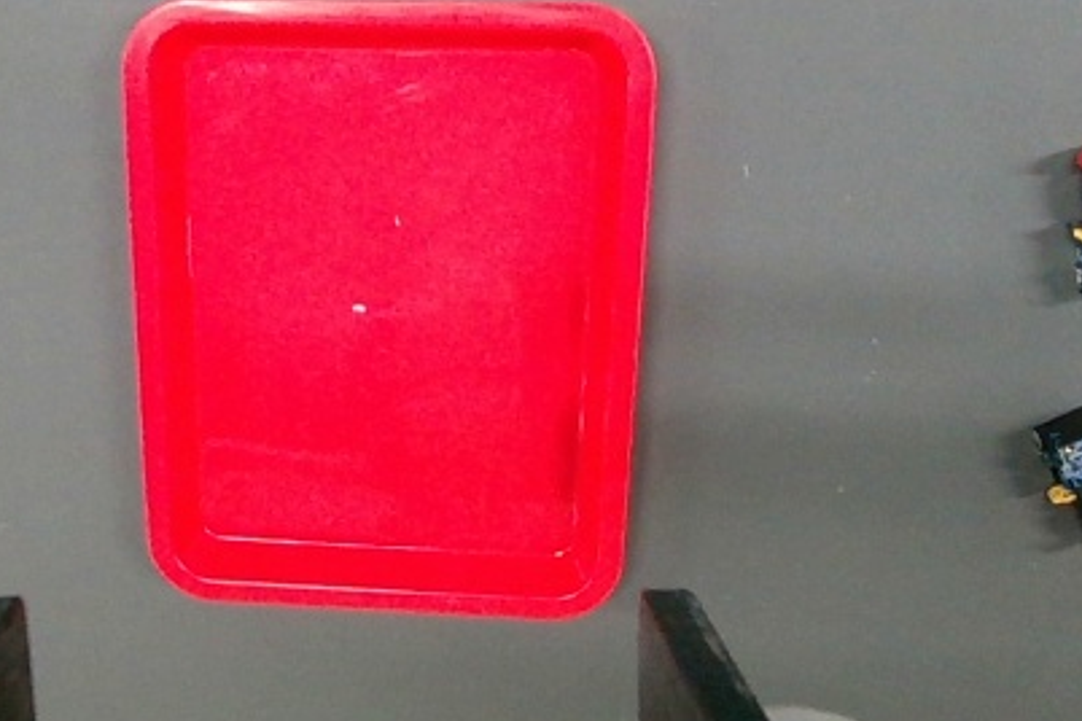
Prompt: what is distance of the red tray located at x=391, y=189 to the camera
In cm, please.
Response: roughly 55.7 cm

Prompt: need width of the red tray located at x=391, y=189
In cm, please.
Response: roughly 26.9 cm

